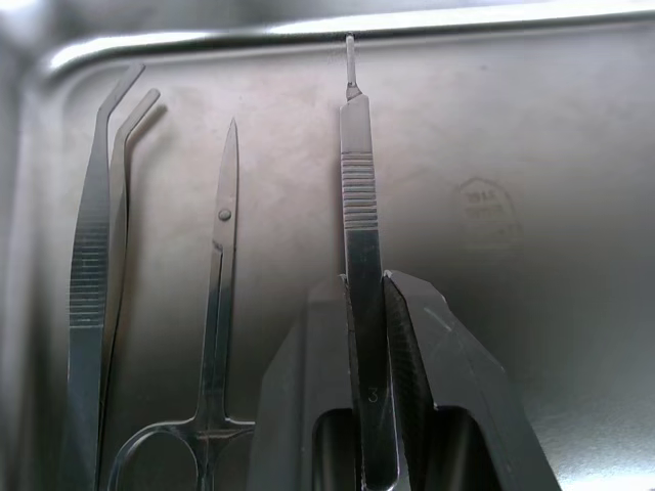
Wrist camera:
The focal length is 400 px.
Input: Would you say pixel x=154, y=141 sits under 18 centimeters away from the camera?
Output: yes
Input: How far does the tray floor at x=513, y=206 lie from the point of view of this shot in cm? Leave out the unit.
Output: 12.1
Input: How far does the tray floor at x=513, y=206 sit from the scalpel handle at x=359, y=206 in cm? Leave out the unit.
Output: 4.7
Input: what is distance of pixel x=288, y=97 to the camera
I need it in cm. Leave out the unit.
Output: 13.1
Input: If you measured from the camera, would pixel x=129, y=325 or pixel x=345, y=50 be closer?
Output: pixel x=129, y=325
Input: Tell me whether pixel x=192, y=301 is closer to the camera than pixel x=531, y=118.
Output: yes
